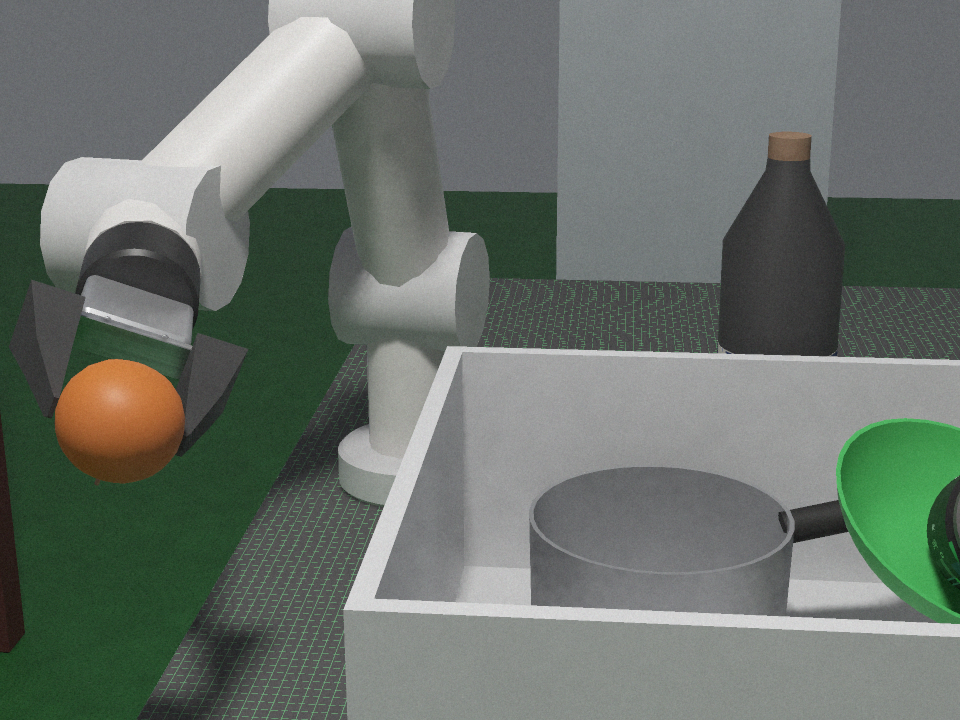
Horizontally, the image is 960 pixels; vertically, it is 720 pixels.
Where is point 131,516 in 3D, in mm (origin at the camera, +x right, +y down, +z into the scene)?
(-642, 288, 2747)

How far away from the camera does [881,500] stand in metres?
0.939

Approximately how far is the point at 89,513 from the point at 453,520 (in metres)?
1.879

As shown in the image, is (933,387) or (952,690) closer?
(952,690)

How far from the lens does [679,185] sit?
2934mm

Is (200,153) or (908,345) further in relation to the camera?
(908,345)

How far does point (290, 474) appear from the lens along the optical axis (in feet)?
4.206

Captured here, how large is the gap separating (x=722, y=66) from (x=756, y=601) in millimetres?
2093

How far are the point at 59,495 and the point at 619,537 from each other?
6.580 ft

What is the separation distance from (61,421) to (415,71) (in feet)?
1.302

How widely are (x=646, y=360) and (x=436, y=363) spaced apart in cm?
22.1

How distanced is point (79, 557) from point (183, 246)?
1.778 meters

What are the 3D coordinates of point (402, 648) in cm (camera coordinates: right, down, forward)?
(-3.6, 13.4, 69.2)

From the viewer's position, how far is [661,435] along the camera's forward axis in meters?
1.059

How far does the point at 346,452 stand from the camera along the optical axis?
1236 millimetres

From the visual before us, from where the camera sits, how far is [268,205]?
17.280 ft

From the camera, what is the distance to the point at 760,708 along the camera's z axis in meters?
0.683

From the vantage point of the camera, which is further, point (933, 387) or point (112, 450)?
point (933, 387)

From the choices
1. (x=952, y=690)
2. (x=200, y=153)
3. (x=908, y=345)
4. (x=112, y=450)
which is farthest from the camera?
(x=908, y=345)

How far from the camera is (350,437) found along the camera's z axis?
1.268m

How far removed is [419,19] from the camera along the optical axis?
1.018 m

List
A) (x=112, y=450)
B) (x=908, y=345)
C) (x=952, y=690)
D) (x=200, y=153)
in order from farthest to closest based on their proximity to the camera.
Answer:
(x=908, y=345) > (x=200, y=153) > (x=112, y=450) > (x=952, y=690)

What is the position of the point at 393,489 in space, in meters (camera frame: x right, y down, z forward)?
(-0.048, 0.071, 0.822)
